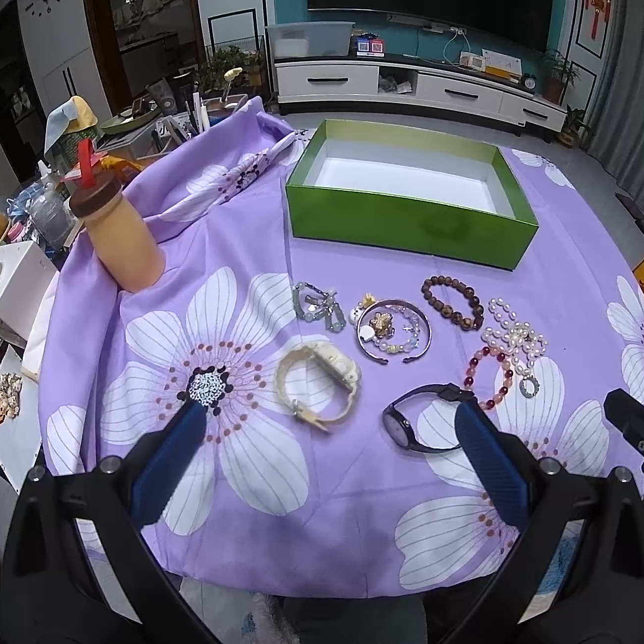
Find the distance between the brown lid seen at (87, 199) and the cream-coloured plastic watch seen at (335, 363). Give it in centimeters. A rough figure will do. My estimate is 27 centimeters.
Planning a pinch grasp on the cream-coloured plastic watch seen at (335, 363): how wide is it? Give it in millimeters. 70 millimeters
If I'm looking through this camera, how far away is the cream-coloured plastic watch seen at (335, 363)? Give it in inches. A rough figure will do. It's roughly 9 inches from the lens.
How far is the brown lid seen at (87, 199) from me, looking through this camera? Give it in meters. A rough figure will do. Approximately 0.20 meters.
